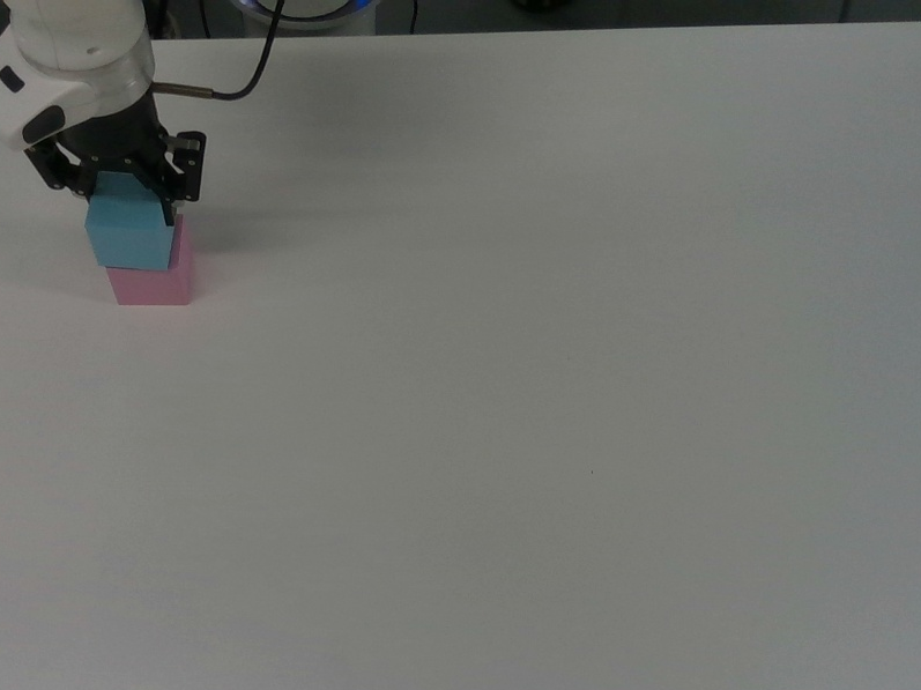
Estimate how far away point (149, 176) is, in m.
0.817
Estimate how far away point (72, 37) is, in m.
0.651
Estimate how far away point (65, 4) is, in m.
0.622
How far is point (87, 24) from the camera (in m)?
0.645
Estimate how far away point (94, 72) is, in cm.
67.7
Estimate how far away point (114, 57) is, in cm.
67.6
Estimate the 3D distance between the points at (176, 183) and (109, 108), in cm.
14.0
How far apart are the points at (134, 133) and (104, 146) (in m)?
0.024
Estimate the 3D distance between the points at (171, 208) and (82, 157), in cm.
8.9
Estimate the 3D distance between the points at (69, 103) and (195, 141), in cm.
13.2
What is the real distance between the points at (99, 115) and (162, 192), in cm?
12.0
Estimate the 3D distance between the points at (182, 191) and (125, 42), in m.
0.180
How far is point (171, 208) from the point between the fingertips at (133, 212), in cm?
4.2
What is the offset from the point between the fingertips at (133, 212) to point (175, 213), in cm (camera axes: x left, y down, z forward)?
-3.9, 0.4, -1.5
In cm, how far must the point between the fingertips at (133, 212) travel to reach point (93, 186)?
4.3
